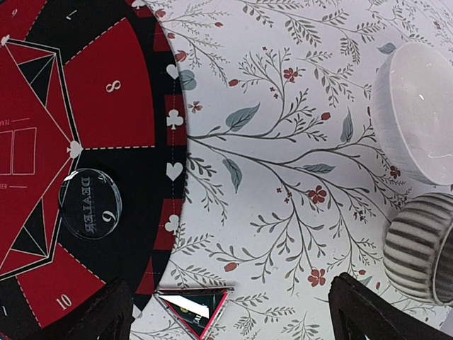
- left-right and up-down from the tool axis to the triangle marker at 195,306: Left by 2.8 centimetres, down by 9.6 centimetres.
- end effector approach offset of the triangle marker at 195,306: 5.2 centimetres.
